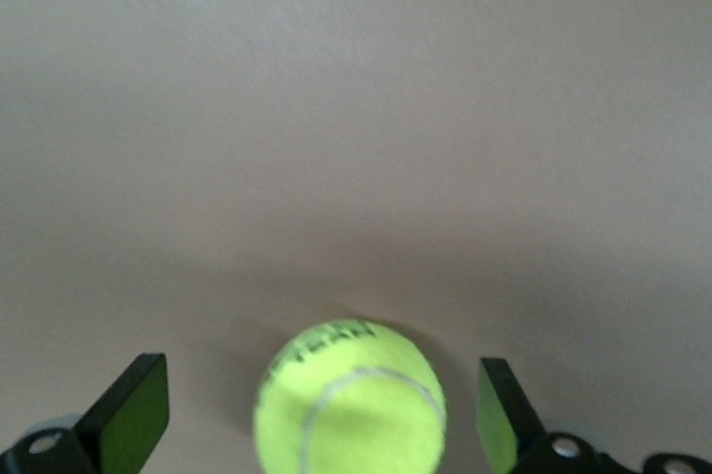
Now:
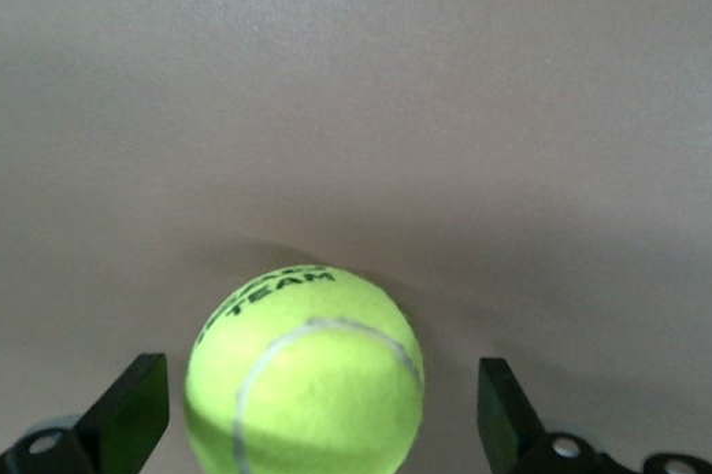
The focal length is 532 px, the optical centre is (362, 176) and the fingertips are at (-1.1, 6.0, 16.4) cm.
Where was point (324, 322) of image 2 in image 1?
[368, 370]
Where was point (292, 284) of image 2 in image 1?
[343, 339]
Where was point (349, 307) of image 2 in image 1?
[386, 358]
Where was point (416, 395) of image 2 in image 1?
[438, 429]
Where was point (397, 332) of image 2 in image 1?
[423, 377]
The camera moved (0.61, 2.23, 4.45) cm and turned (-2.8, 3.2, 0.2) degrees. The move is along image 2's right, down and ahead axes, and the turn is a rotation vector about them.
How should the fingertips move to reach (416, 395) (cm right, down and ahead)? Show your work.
Same point in image 1: (438, 429)
Lens distortion: small
Without the rotation = (438, 429) rotated by (2.8, -3.2, -0.2) degrees = (407, 396)
Parallax in x = 407 - 416 = -9 px, too small to triangulate
Depth ≈ 14.8 cm
Right of the camera = (x - centre x) * depth / focal length = (416 - 362) * 14.8 / 532 = 1.5 cm
Down from the camera = (y - centre y) * depth / focal length = (395 - 176) * 14.8 / 532 = 6.1 cm
From the fingertips = (right, down, depth) - fingertips = (1.5, 6.1, 14.8) - (-1.1, 6.0, 16.4) = (2.6, 0.1, -1.6) cm
Is that point where the fingertips would close? maybe
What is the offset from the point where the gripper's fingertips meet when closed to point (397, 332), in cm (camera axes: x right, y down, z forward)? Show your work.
Same point in image 1: (423, 377)
Lens distortion: too large to triangulate
Depth ≈ 14.8 cm
Right of the camera = (x - centre x) * depth / focal length = (397 - 362) * 14.8 / 532 = 1.0 cm
Down from the camera = (y - centre y) * depth / focal length = (332 - 176) * 14.8 / 532 = 4.3 cm
From the fingertips = (right, down, depth) - fingertips = (1.0, 4.3, 14.8) - (-1.1, 6.0, 16.4) = (2.1, -1.7, -1.6) cm
Is that point where the fingertips would close? maybe
